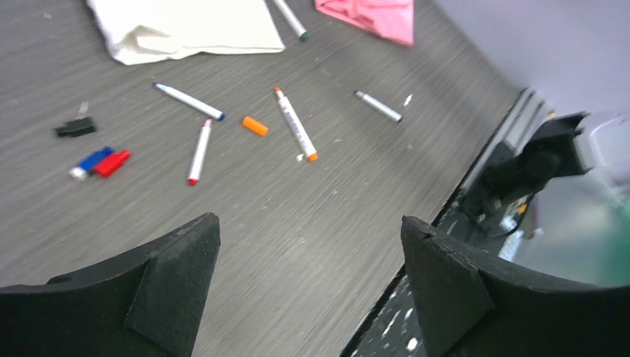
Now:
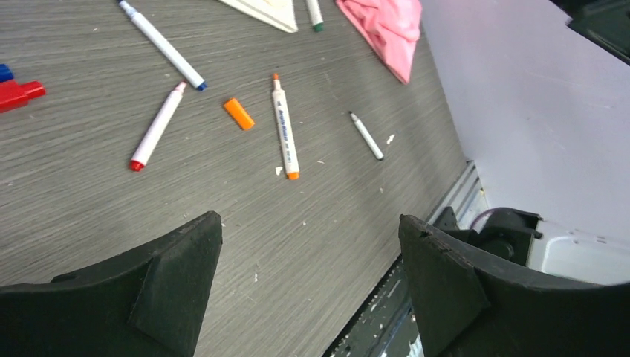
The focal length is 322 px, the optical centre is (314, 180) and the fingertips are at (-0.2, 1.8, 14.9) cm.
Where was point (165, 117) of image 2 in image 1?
[202, 145]
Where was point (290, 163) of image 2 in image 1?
[306, 149]
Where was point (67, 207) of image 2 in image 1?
[161, 216]
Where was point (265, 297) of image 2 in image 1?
[315, 254]
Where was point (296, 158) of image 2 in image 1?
[310, 143]
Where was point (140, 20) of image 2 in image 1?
[170, 90]
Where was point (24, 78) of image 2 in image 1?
[119, 150]
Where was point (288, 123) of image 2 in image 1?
[296, 119]
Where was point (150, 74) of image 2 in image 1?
[186, 121]
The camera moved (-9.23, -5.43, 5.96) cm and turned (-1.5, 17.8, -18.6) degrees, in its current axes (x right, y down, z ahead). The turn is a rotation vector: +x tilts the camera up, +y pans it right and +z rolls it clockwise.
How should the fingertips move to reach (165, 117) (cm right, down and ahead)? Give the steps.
Same point in image 1: (202, 145)
Lens distortion: small
With the camera's turn undone = (202, 145) rotated by (1.5, -17.8, 18.6) degrees = (96, 72)
Disparity in x = 96 - 165 = -69 px
Pixels from centre = 96 - 314 = -218 px
Depth = (focal length * move right - pixels from centre * move ahead) / disparity = (322 * (-9.23) - (-218) * 5.96) / (-69) = (-2972.06 - (-1299.28)) / (-69) = -1672.78 / (-69) = 24.2 cm
Right of the camera = (x - centre x) * depth / focal length = (165 - 314) * 24.2 / 322 = -11.2 cm
Down from the camera = (y - centre y) * depth / focal length = (117 - 180) * 24.2 / 322 = -4.7 cm
From the fingertips = (right, down, depth) - fingertips = (-11.2, -4.7, 24.2) - (-0.2, 1.8, 14.9) = (-11.0, -6.5, 9.3) cm
Between the fingers? no
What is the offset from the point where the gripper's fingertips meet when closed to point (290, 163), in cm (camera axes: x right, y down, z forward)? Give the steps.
Same point in image 1: (306, 149)
Lens distortion: small
With the camera's turn undone = (306, 149) rotated by (1.5, -17.8, 18.6) degrees = (216, 121)
Disparity in x = 216 - 290 = -74 px
Pixels from centre = 216 - 314 = -98 px
Depth = (focal length * move right - pixels from centre * move ahead) / disparity = (322 * (-9.23) - (-98) * 5.96) / (-74) = (-2972.06 - (-584.08)) / (-74) = -2387.98 / (-74) = 32.3 cm
Right of the camera = (x - centre x) * depth / focal length = (290 - 314) * 32.3 / 322 = -2.4 cm
Down from the camera = (y - centre y) * depth / focal length = (163 - 180) * 32.3 / 322 = -1.7 cm
From the fingertips = (right, down, depth) - fingertips = (-2.4, -1.7, 32.3) - (-0.2, 1.8, 14.9) = (-2.2, -3.5, 17.4) cm
Between the fingers? no
